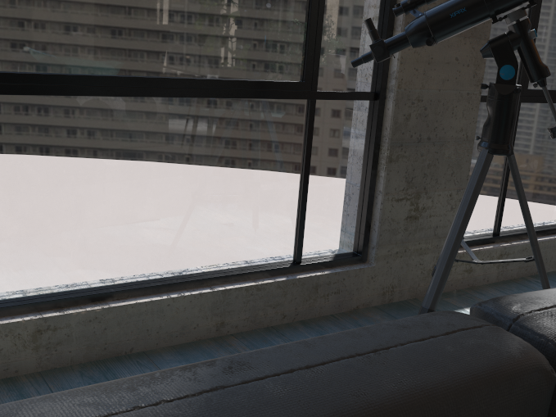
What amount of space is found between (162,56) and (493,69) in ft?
4.80

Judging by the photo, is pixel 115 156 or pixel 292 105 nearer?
pixel 115 156

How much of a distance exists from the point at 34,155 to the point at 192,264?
632mm

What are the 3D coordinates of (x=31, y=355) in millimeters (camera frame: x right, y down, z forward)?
(-710, 425, 2121)

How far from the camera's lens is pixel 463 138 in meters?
2.87

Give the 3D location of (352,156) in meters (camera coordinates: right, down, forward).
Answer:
(0.28, -0.19, 2.68)

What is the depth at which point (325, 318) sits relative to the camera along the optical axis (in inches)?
106

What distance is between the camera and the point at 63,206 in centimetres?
213

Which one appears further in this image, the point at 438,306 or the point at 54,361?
the point at 438,306

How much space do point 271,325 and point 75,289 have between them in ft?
2.33

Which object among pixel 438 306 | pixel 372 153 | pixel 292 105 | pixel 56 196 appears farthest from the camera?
pixel 438 306

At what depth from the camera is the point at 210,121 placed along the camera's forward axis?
2322 mm

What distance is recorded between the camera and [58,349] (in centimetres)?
216

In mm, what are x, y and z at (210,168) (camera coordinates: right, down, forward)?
(-217, -130, 2365)

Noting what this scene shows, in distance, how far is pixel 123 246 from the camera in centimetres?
227

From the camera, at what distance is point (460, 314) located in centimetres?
99

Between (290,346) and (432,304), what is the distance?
126 cm

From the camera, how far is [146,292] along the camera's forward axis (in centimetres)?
232

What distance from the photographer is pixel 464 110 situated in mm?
2830

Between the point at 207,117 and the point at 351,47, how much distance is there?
0.60 metres

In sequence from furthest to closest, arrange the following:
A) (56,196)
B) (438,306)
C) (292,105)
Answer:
(438,306) > (292,105) > (56,196)

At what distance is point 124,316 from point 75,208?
37cm

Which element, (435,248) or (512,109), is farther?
(435,248)
